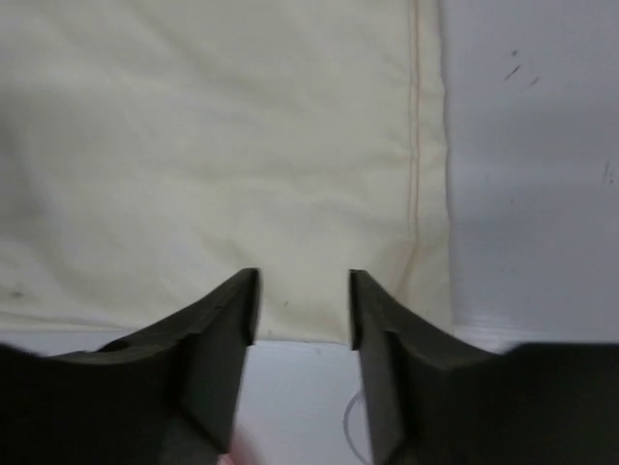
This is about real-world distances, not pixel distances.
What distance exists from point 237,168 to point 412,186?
129 mm

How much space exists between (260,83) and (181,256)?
148 millimetres

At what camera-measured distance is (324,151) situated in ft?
0.888

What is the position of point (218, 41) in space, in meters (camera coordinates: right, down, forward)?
(-0.072, -0.136, 0.273)

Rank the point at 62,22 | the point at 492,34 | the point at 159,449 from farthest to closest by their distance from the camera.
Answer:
the point at 62,22 → the point at 492,34 → the point at 159,449

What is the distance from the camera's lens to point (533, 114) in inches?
9.46

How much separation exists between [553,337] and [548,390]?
27.8cm

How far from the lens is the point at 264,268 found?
11.53 inches

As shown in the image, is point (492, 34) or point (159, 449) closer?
point (159, 449)

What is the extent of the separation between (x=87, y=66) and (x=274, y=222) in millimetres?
195

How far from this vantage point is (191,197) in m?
0.297

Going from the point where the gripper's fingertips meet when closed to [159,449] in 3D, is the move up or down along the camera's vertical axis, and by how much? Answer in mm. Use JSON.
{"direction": "down", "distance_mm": 20}

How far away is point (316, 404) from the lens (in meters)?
0.308

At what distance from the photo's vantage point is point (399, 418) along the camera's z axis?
0.060 meters

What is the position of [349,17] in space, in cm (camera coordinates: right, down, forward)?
(2.1, -14.2, 25.2)

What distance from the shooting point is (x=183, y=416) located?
7.1 cm

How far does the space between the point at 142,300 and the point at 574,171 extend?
1.103 feet

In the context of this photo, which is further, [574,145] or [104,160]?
[104,160]

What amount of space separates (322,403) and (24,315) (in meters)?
0.289

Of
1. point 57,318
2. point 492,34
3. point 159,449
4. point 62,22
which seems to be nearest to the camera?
point 159,449

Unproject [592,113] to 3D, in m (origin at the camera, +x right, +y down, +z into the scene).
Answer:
(0.171, -0.072, 0.234)

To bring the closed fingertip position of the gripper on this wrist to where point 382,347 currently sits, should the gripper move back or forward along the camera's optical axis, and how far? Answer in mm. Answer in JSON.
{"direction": "back", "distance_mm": 70}

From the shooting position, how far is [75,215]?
32.3cm

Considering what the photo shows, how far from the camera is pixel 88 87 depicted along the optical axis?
0.986 ft

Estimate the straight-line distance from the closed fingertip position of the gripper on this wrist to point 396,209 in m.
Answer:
0.136

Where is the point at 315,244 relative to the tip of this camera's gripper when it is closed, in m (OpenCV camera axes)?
(0.004, -0.008, 0.133)

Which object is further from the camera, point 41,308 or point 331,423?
point 41,308
